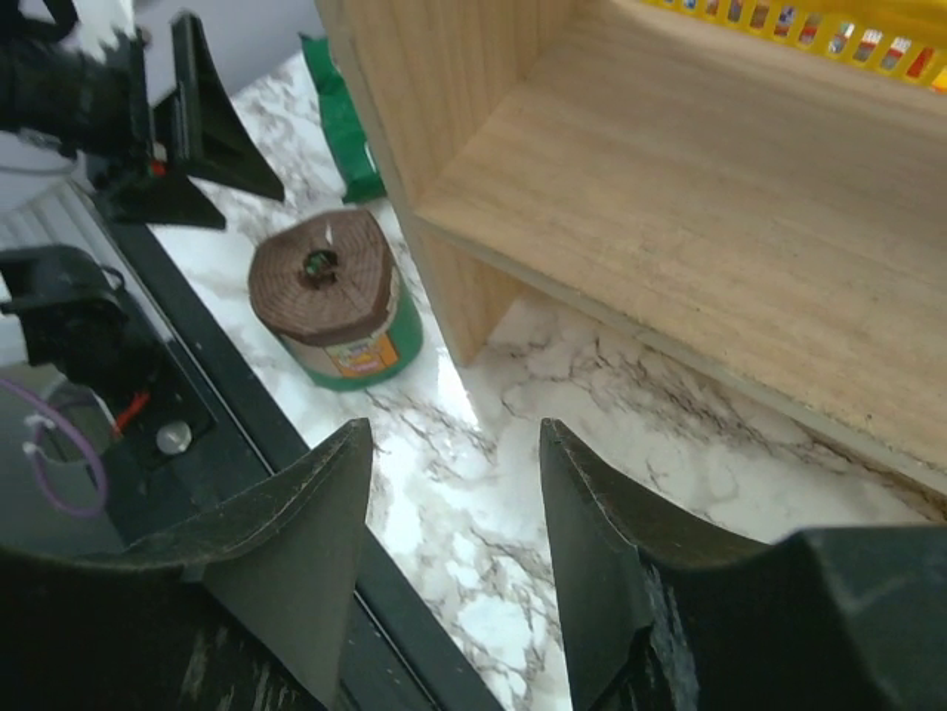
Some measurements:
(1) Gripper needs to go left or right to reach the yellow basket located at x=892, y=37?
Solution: right
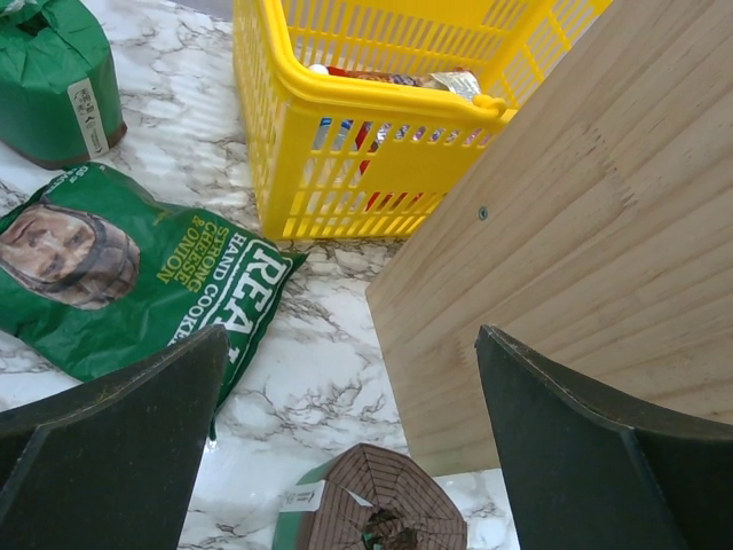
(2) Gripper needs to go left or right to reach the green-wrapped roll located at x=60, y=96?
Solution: left
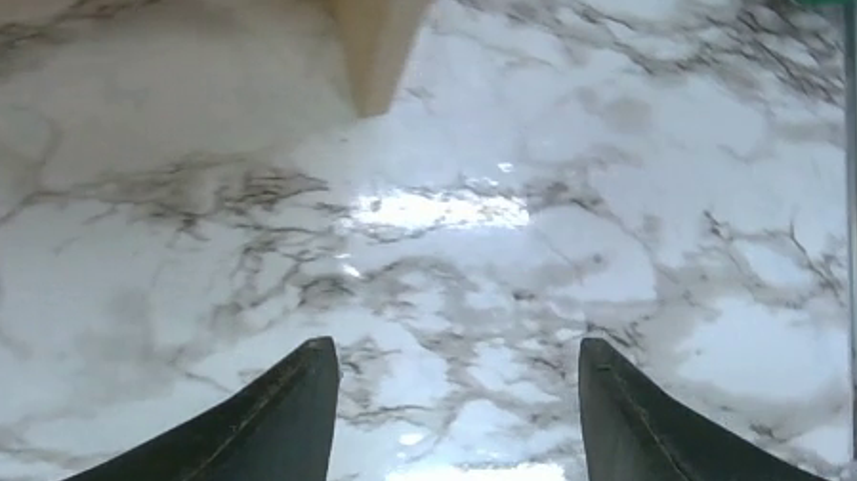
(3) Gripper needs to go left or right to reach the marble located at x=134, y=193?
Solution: left
